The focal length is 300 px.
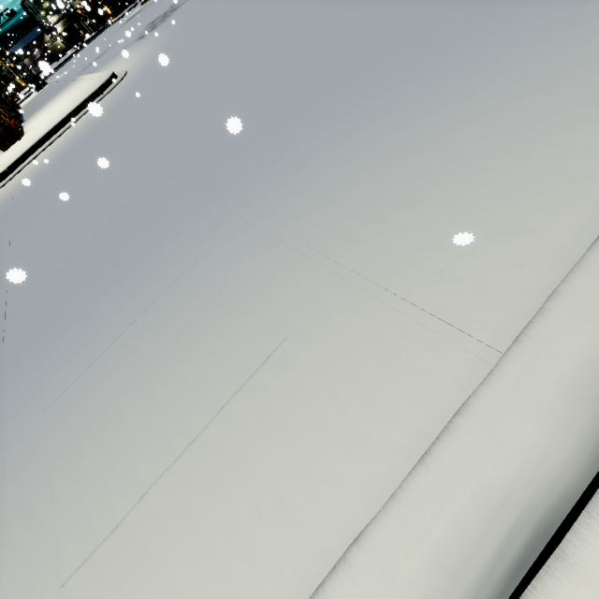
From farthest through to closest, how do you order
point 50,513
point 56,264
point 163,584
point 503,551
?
point 56,264, point 50,513, point 163,584, point 503,551

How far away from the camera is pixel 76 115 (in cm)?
1093

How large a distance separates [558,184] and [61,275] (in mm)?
5132

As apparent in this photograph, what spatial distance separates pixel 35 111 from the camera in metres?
19.0

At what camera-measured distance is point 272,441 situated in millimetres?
1563

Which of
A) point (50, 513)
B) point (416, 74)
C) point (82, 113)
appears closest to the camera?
point (50, 513)

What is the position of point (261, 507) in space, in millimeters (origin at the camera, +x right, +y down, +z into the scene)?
(-181, 993, 1428)

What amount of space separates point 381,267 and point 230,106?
412 cm

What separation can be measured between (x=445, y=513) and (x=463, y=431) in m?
0.29

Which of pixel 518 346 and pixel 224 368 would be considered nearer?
pixel 518 346

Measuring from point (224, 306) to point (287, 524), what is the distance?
4.74ft

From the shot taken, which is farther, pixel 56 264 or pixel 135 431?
pixel 56 264

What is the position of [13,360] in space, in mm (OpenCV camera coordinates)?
(-3161, 678, 3311)

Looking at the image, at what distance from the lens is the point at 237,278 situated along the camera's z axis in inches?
93.8

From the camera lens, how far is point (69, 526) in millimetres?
1857

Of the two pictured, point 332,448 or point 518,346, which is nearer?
point 518,346

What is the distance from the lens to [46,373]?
2871mm

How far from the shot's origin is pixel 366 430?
1.40m

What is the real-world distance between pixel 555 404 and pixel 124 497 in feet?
7.39

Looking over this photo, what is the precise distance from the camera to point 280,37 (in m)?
5.21

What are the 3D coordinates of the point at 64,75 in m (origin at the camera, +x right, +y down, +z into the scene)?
(-25.99, -24.75, 33.06)

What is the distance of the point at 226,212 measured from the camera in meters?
2.95

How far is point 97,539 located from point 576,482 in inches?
92.0
